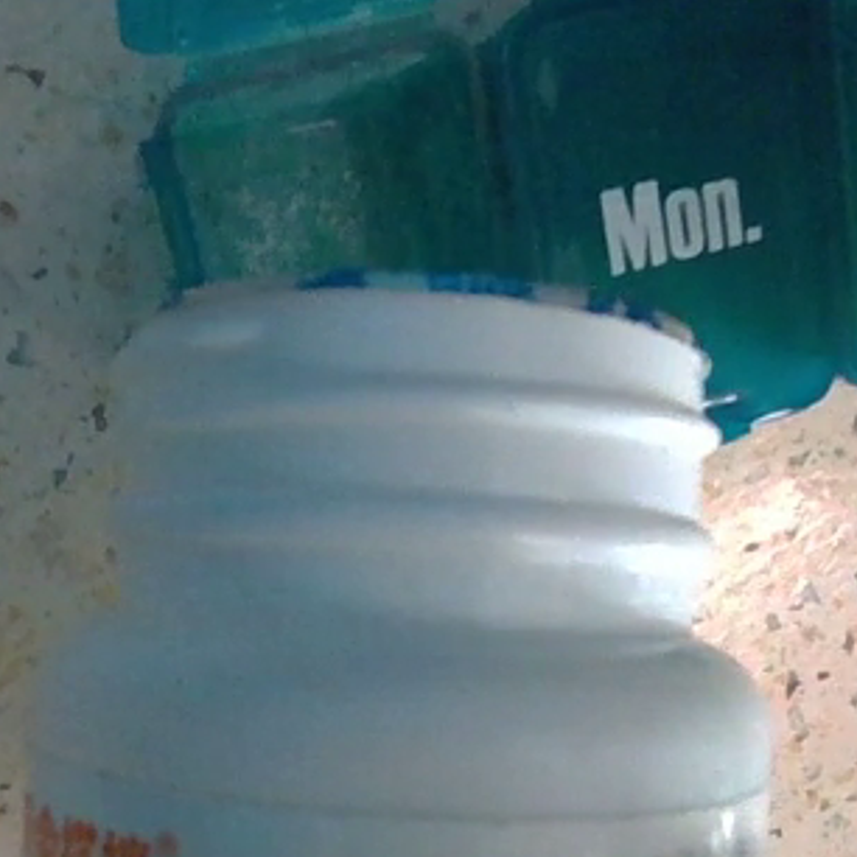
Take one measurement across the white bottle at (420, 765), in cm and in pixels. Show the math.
True span ≈ 3.9 cm
Edge pixels: (39, 754), (767, 775)
Apparent span = √((767 − 39)² + (775 − 754)²) = 728 px
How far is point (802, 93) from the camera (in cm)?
9.4
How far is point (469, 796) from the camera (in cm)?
5.0
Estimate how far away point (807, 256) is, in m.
0.097
